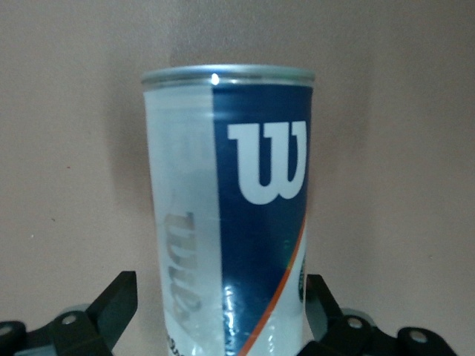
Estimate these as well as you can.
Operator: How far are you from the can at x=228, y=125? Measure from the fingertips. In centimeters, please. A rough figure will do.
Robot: 10 centimeters
